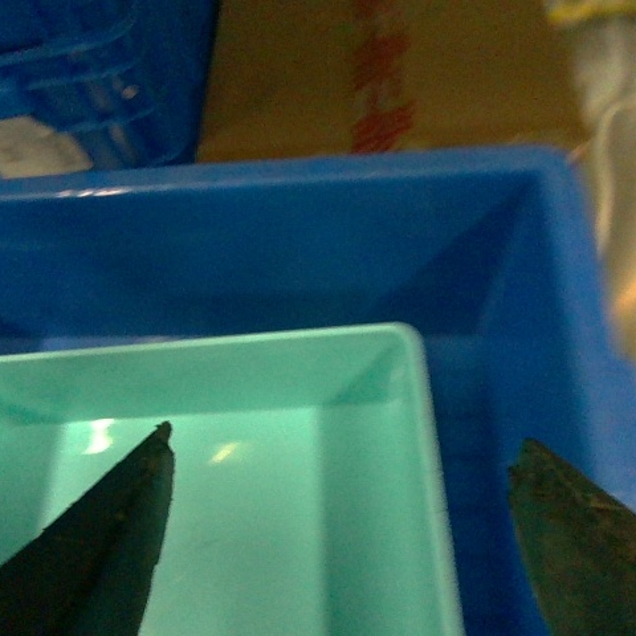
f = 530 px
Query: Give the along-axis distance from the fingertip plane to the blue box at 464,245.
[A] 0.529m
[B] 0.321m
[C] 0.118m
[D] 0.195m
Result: D
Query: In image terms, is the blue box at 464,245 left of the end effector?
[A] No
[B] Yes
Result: A
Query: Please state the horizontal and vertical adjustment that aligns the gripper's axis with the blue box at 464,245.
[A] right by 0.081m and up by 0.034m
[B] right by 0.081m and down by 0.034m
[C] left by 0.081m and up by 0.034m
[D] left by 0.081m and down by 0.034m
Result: B
